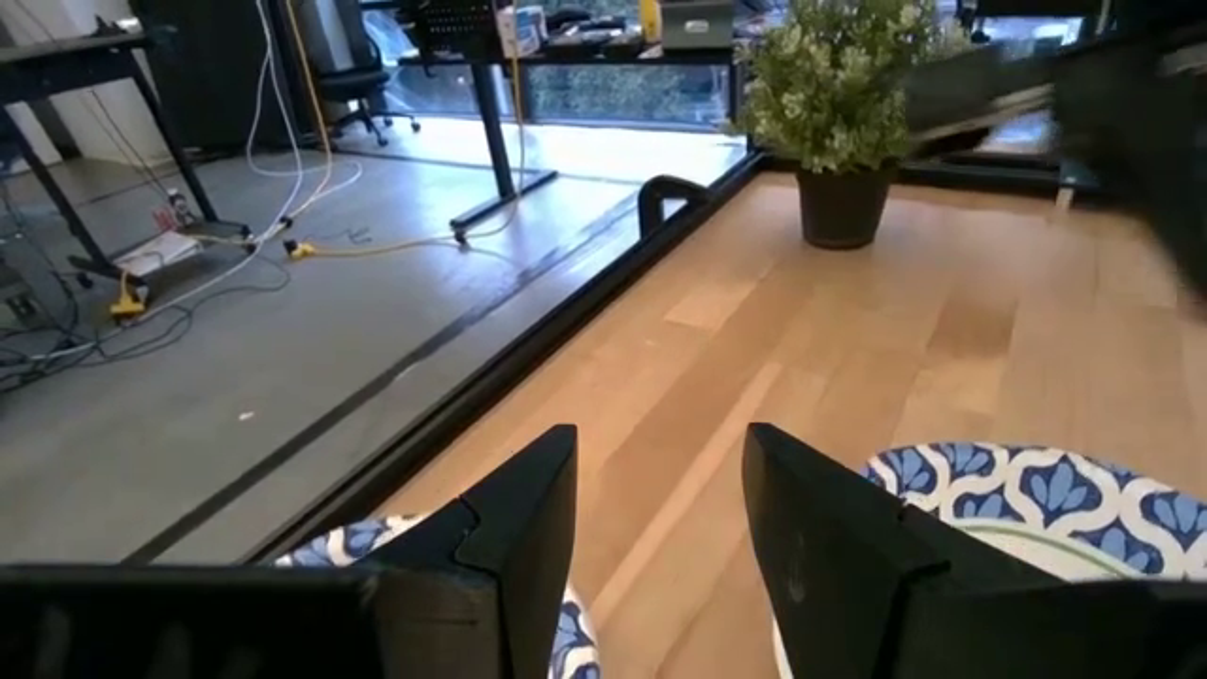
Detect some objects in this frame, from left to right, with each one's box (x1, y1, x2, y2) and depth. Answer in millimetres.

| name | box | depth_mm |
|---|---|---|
| black desk | [0, 28, 245, 277] | 2201 |
| blue patterned plate | [275, 517, 600, 679] | 233 |
| black office chair | [315, 36, 421, 147] | 3810 |
| potted green plant | [734, 0, 969, 249] | 463 |
| blue patterned plate | [862, 443, 1207, 581] | 259 |

